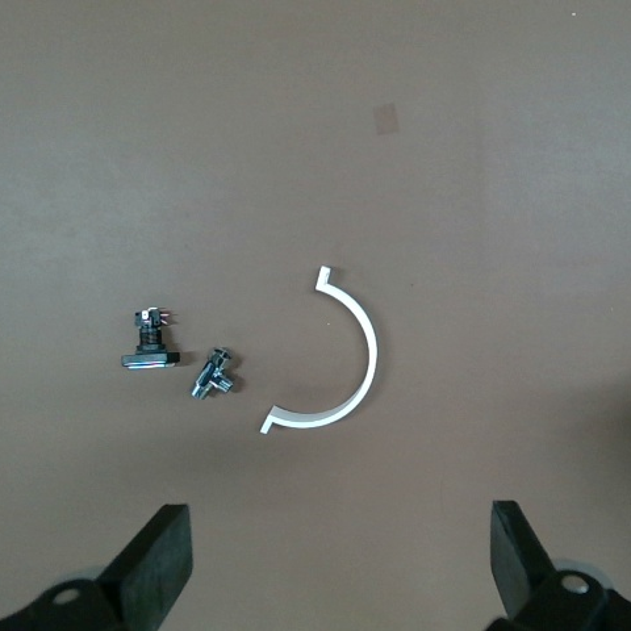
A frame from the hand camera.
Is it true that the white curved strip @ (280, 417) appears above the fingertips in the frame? Yes.
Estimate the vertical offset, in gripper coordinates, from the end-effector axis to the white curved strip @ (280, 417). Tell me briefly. Move 0.079 m down.
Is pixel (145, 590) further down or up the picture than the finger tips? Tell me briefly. Pixel (145, 590) is further down in the picture.
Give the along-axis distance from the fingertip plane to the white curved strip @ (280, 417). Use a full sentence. Ignoring sideways offset, the white curved strip @ (280, 417) is ahead of the fingertips along the approach axis by 0.395 m.
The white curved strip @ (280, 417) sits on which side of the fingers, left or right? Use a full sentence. Measured against the claw, the white curved strip @ (280, 417) lies left.
